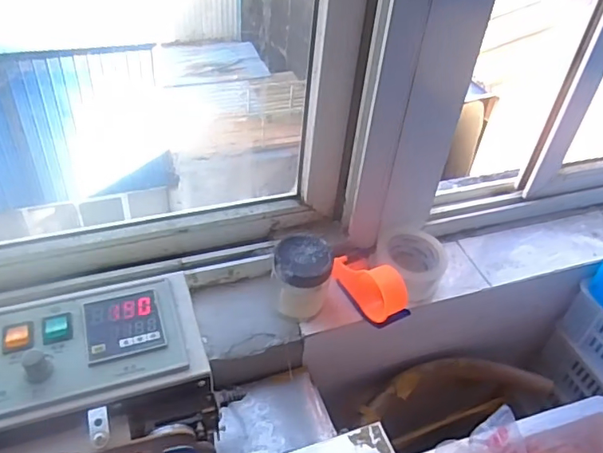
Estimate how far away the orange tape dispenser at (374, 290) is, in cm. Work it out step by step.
Endpoints: (336, 257), (388, 322)
Actual size ≈ 12.4 cm
Apparent size = √((388 − 336)² + (322 − 257)²) = 83 px
Focal length ≈ 530 px
Distance = focal length × actual size / apparent size = 530 × 12.4 / 83 = 79.2 cm
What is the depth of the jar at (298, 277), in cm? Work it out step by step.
Endpoints: (302, 234), (302, 320)
Actual size ≈ 12.5 cm
Apparent size = 320 − 234 = 86 px
Distance = focal length × actual size / apparent size = 530 × 12.5 / 86 = 77.0 cm
